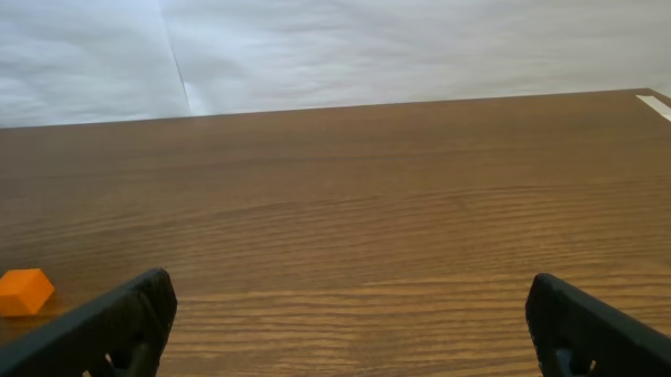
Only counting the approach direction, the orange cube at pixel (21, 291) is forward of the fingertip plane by 13.5 cm.
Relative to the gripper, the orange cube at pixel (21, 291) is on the left.
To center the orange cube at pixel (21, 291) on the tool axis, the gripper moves 26.2 cm left and 14.2 cm down.
